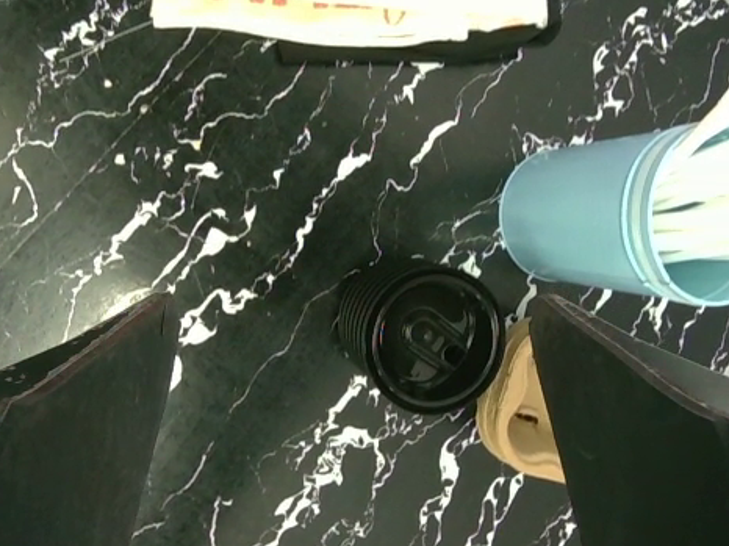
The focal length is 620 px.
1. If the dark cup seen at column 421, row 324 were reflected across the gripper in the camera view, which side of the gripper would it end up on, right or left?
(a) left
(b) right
(a) left
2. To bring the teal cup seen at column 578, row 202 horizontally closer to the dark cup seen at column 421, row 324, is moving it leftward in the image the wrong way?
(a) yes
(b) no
(b) no
